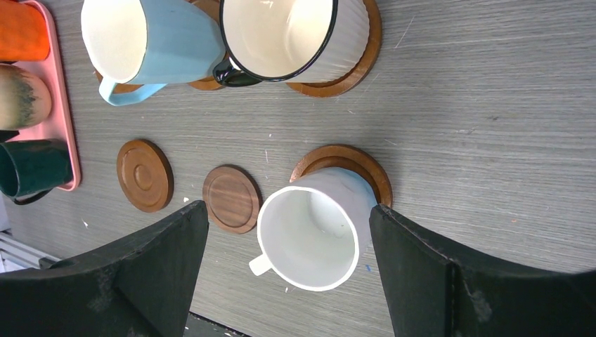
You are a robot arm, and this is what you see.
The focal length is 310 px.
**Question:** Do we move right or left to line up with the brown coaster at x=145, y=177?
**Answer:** Pretty sure it's left.

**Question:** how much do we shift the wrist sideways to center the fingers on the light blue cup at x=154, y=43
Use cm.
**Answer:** For the light blue cup at x=154, y=43: 10.7 cm to the left.

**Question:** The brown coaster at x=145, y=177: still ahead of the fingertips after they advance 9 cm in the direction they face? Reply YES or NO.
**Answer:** YES

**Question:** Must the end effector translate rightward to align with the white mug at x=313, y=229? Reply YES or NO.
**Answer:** YES

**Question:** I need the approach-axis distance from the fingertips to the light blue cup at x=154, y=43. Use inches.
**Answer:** 5.9 in.

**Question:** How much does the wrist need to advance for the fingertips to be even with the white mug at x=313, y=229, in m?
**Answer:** Around 0.080 m forward.

